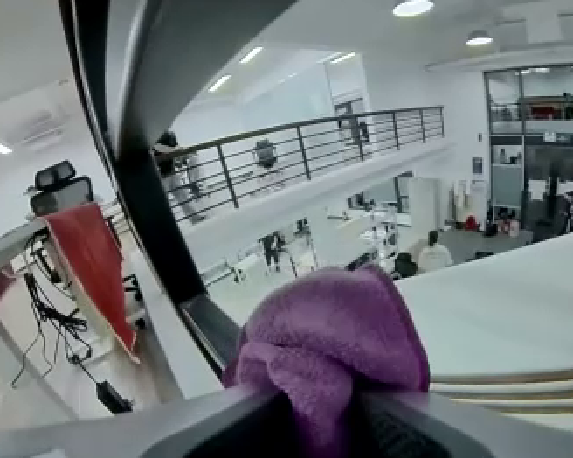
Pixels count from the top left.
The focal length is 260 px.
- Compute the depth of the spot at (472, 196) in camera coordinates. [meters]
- It's about 6.431 m away.
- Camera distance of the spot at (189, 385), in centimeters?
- I'd say 85.0 cm.
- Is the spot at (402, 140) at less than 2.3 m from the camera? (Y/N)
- N
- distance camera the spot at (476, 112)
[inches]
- Somewhere near 223.5 in.
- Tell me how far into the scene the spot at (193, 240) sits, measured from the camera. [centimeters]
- Roughly 302.4 cm.
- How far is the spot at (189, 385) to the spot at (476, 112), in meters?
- It comes to 8.107 m.
